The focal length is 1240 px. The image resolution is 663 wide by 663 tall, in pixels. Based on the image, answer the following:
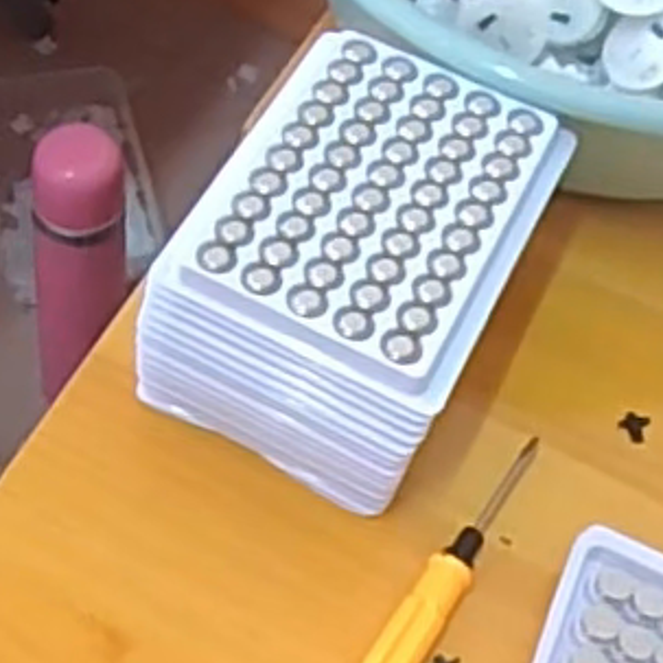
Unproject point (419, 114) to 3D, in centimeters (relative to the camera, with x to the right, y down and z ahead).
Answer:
(2.9, -7.2, 41.4)

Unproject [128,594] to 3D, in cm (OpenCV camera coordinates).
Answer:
(-6.7, 8.6, 40.6)

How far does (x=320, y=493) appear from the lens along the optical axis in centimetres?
43.2

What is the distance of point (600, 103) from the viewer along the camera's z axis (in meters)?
0.46

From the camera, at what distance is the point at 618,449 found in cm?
46.1

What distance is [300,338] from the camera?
0.37m

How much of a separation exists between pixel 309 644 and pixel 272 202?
0.471ft

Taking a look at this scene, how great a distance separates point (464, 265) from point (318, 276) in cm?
4.6

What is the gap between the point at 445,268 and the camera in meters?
0.38

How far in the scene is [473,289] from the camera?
0.38 metres

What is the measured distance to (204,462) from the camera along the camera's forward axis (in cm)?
43.7

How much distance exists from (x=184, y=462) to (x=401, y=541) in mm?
79

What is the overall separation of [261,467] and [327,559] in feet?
0.13

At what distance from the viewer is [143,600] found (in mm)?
407

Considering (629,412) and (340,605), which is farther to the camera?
(629,412)

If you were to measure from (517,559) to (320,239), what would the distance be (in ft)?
0.44

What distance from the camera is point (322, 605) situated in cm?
41.6

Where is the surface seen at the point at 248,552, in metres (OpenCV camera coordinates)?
(-0.029, 0.075, 0.423)

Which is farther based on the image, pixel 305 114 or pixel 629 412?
pixel 629 412
